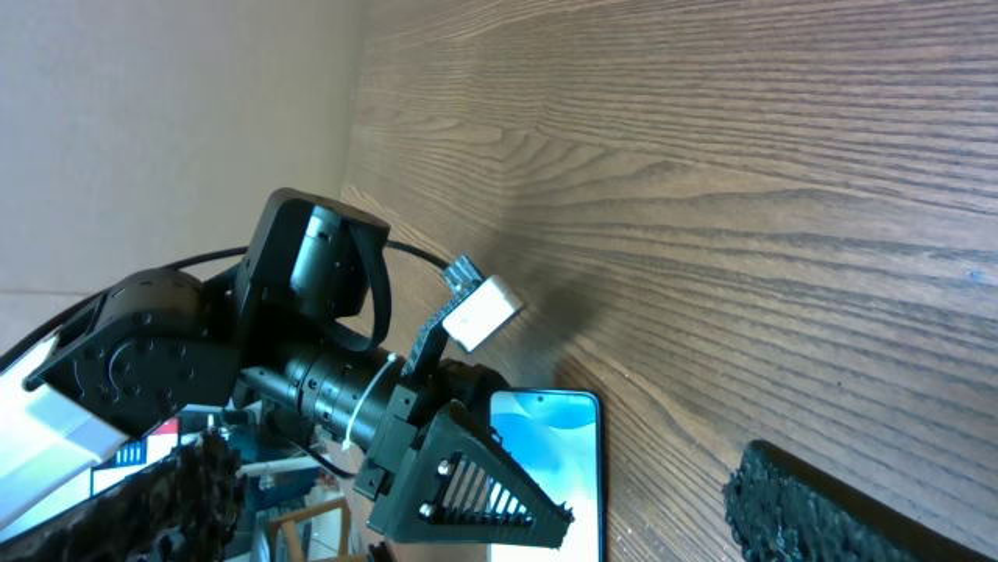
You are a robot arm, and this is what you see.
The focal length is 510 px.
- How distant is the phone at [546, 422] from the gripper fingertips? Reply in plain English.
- The distance from the fingertips to the phone at [546, 422] is 233mm.
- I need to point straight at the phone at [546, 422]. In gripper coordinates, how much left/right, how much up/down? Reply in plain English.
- In the gripper frame, pointing the fingers straight at the phone at [546, 422] calls for a shift of 31mm to the right and 143mm down.
